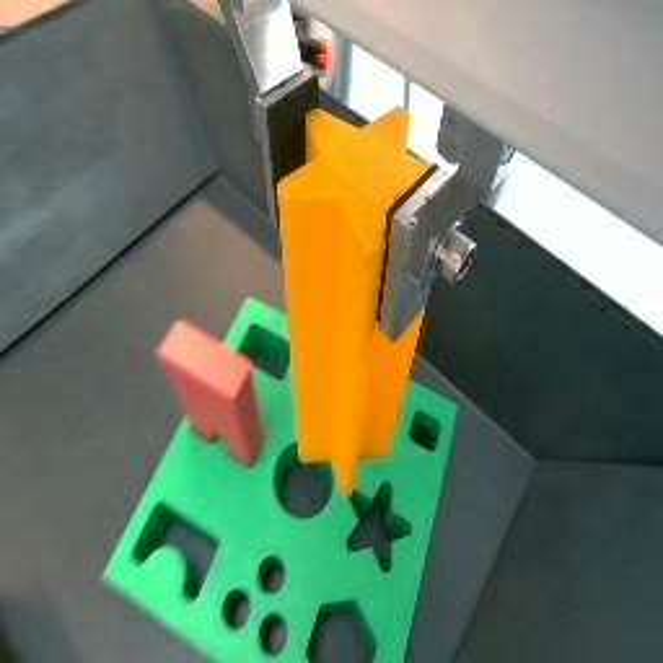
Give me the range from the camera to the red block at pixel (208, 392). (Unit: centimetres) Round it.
~28 centimetres
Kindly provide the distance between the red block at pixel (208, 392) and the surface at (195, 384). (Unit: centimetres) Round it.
~1 centimetre
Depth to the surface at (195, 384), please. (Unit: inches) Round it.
~11 inches
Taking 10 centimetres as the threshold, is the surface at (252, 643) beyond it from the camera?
yes
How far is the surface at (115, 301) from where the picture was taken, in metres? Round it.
~0.48 metres
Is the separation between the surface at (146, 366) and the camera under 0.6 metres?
yes
